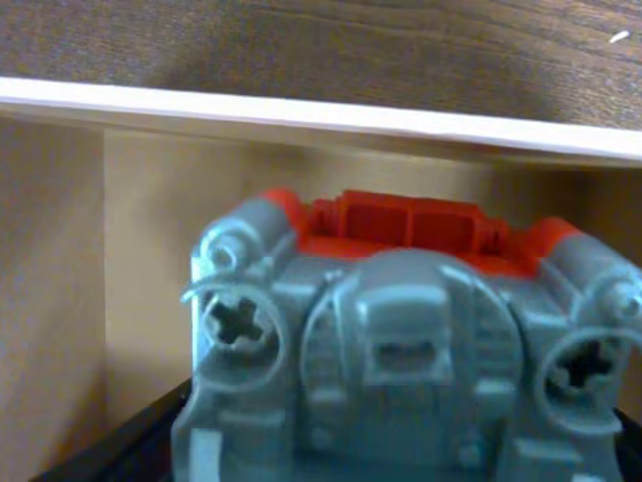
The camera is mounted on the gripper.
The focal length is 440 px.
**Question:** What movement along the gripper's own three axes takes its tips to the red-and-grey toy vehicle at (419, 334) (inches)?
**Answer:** right 0.3 inches / up 1.2 inches / back 0.7 inches

